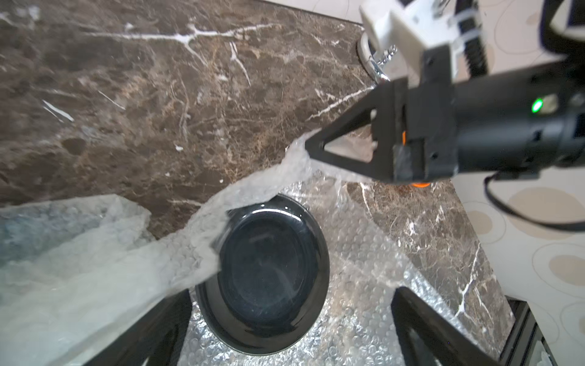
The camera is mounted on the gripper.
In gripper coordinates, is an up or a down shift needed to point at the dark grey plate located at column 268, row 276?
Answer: down
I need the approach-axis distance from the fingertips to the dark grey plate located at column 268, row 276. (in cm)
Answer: approx. 9.7 centimeters
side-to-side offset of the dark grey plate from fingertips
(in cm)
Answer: left: 2.4 centimeters
